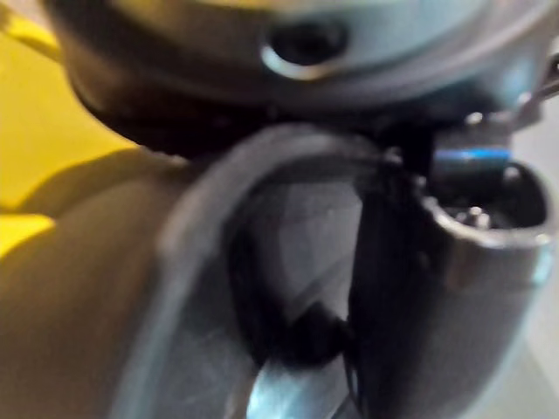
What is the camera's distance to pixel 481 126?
0.165ft

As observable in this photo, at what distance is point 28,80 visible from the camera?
6.6 cm

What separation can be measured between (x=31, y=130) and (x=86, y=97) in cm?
2.3

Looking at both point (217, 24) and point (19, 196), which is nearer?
point (217, 24)

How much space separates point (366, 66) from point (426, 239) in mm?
32

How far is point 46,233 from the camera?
0.196 feet

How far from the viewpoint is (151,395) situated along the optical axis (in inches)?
1.72

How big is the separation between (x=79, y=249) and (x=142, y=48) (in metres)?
0.04

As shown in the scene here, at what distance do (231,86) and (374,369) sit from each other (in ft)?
0.23

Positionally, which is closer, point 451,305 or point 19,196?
point 451,305

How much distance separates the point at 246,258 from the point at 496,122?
5.9 centimetres

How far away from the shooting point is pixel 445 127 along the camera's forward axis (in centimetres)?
5.0

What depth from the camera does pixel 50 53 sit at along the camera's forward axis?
0.229ft

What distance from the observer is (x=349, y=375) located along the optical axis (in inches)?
2.95

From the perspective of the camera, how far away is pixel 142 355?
0.04m

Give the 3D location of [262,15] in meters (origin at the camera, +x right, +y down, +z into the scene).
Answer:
(-0.005, -0.034, 0.041)

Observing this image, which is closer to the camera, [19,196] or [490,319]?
[490,319]

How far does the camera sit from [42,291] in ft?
0.16

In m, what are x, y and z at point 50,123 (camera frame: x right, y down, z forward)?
(-0.065, -0.028, 0.070)

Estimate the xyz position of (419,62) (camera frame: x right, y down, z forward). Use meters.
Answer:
(0.022, -0.029, 0.045)

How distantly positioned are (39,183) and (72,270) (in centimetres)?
3.6
